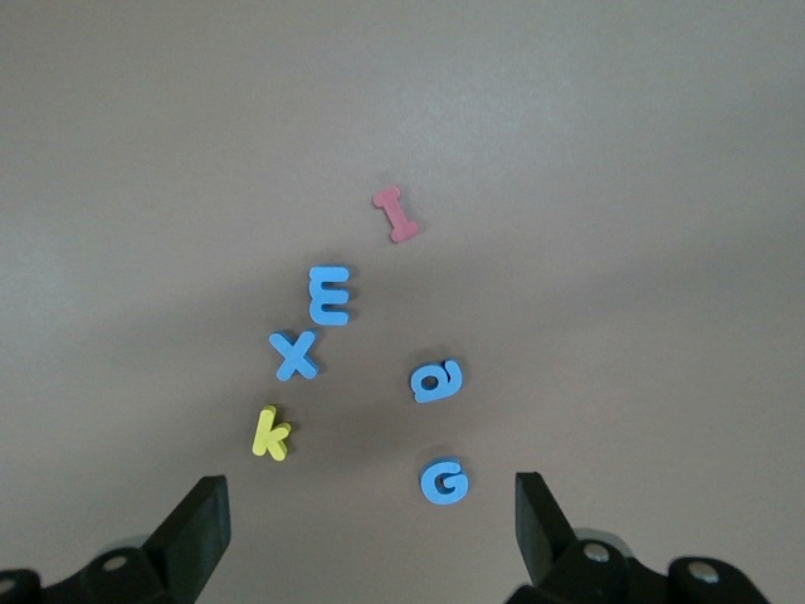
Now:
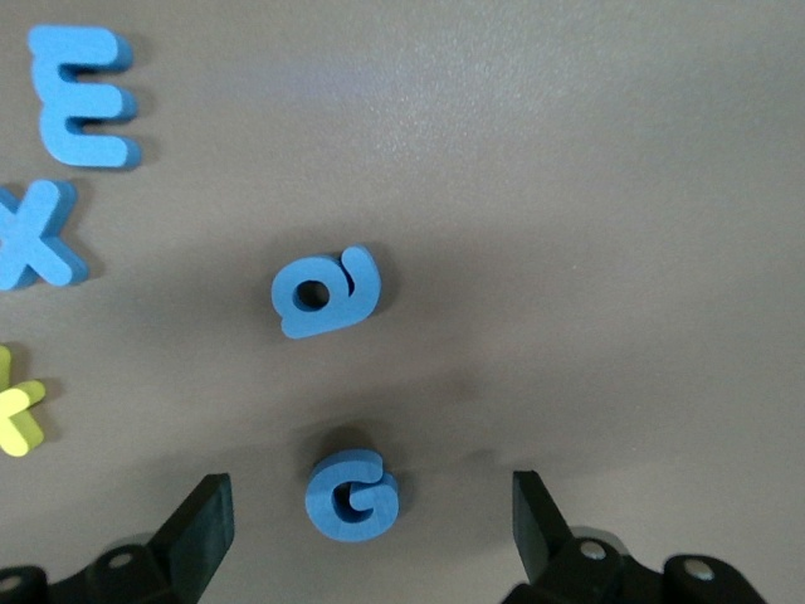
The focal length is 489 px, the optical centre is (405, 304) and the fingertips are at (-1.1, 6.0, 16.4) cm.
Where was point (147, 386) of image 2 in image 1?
[342, 426]
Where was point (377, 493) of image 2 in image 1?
[457, 478]
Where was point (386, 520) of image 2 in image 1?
[462, 492]
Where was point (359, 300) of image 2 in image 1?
[452, 384]
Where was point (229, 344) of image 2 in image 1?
[387, 405]
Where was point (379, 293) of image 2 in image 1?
[461, 381]
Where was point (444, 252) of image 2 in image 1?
[492, 359]
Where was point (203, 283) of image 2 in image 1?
[375, 375]
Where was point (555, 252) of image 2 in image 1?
[545, 359]
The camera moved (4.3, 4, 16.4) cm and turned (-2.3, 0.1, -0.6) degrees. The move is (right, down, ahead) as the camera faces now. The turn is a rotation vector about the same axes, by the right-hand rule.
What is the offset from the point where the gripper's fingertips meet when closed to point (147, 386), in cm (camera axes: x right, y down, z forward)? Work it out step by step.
In image 1: (342, 426)
Lens distortion: small
Without the rotation = (342, 426) rotated by (2.3, -0.1, 0.6) degrees = (341, 405)
Parallax in x = 341 - 147 = 194 px
Pixels from centre = 341 - 405 = -64 px
Depth = (focal length · move right - pixels from centre · move ahead) / parallax = (489 · 4.3 - (-64) · 16.4) / 194 = (2102.7 - (-1049.6)) / 194 = 3152.3 / 194 = 16.2 cm
Right of the camera = (x - centre x) · depth / focal length = (147 - 405) · 16.2 / 489 = -8.5 cm
Down from the camera = (y - centre y) · depth / focal length = (386 - 304) · 16.2 / 489 = 2.7 cm
From the fingertips = (right, down, depth) - fingertips = (-8.5, 2.7, 16.2) - (-1.1, 6.0, 16.4) = (-7.4, -3.3, -0.2) cm
Between the fingers? no
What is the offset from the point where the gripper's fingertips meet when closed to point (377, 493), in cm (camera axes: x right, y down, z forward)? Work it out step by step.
In image 1: (457, 478)
Lens distortion: small
Without the rotation = (457, 478) rotated by (2.3, -0.1, 0.6) degrees = (454, 457)
Parallax in x = 454 - 377 = 77 px
Pixels from centre = 454 - 405 = 49 px
Depth = (focal length · move right - pixels from centre · move ahead) / parallax = (489 · 4.3 - 49 · 16.4) / 77 = (2102.7 - 803.6) / 77 = 1299.1 / 77 = 16.9 cm
Right of the camera = (x - centre x) · depth / focal length = (377 - 405) · 16.9 / 489 = -1.0 cm
Down from the camera = (y - centre y) · depth / focal length = (493 - 304) · 16.9 / 489 = 6.5 cm
From the fingertips = (right, down, depth) - fingertips = (-1.0, 6.5, 16.9) - (-1.1, 6.0, 16.4) = (0.1, 0.5, 0.5) cm
Between the fingers? yes
